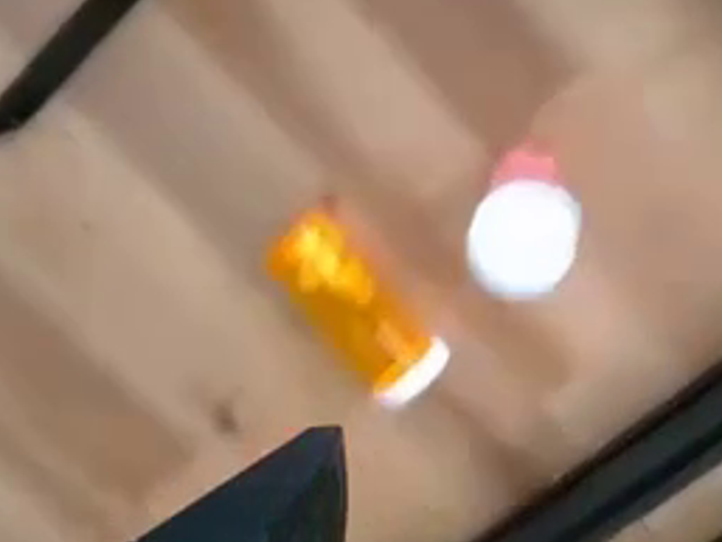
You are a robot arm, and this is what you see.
### How far is the toppled orange bottle located at column 346, row 304 from me, looking through this camera, in cm?
About 28.9 centimeters.

### distance camera the spot at pixel column 602, row 523
[cm]
Around 29.7 centimeters.

### Camera distance of the spot at pixel column 667, row 242, in cm?
Somewhere near 28.1 centimeters.

### Depth of the spot at pixel column 262, row 259 from the viewer, in cm?
That's 30.6 centimeters.

